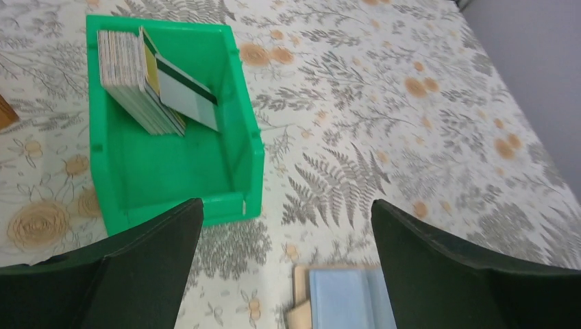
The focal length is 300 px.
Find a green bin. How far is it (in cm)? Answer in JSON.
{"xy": [154, 171], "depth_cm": 28.0}
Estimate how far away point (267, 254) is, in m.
0.285
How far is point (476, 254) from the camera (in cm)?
8.1
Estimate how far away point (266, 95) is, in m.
0.365
